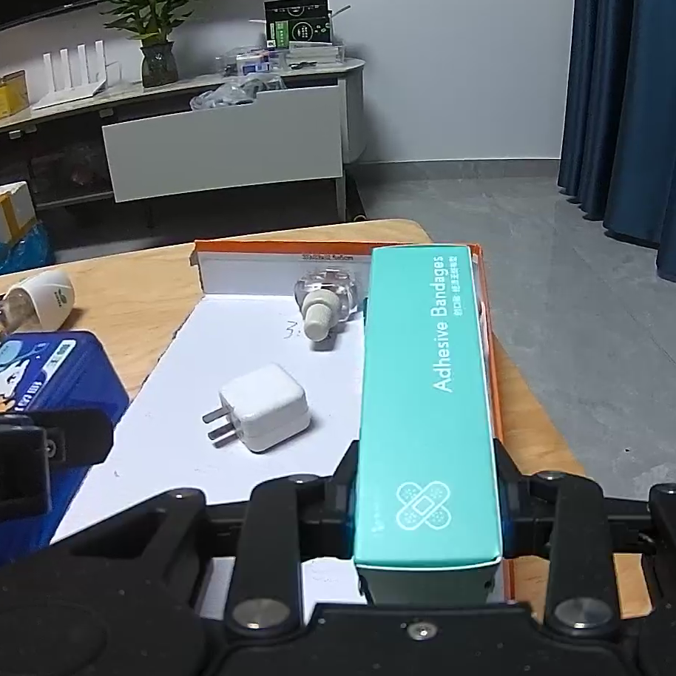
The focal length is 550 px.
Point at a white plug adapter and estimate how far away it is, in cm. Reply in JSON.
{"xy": [264, 406], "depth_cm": 28.6}
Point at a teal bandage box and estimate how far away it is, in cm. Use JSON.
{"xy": [427, 395], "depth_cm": 12.0}
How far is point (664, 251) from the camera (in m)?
1.30
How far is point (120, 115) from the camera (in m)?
1.24
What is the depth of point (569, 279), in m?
1.30
